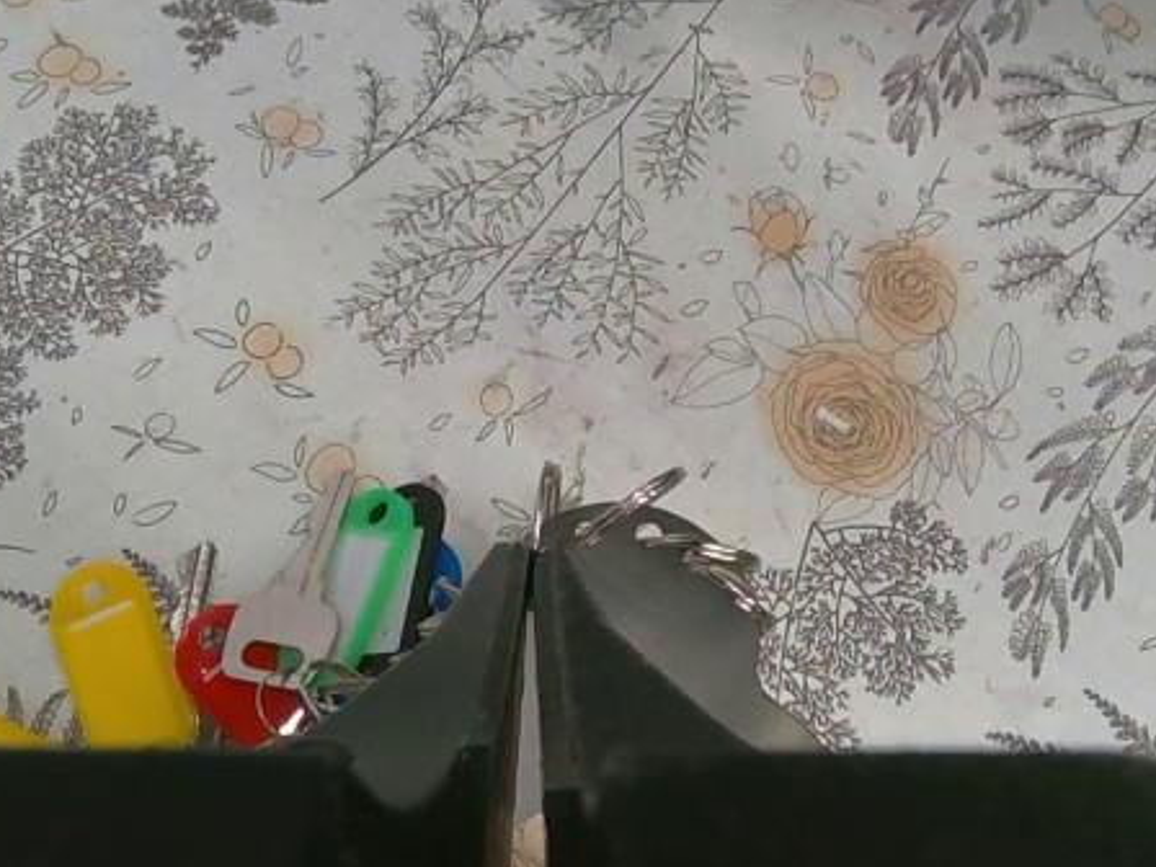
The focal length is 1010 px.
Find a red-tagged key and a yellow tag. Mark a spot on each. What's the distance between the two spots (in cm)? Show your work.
Red-tagged key: pixel (254, 716), depth: about 21.1 cm
Yellow tag: pixel (135, 703), depth: about 21.2 cm
Difference across the image: about 2.6 cm
Depth difference = 21.2 - 21.1 = 0.1 cm
Straight-line distance = sqrt(difference across the image^2 + depth difference^2) = sqrt(2.6^2 + 0.1^2) = 2.6 cm
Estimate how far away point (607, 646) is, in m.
0.104
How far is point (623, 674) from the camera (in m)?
0.096
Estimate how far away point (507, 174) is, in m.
0.263
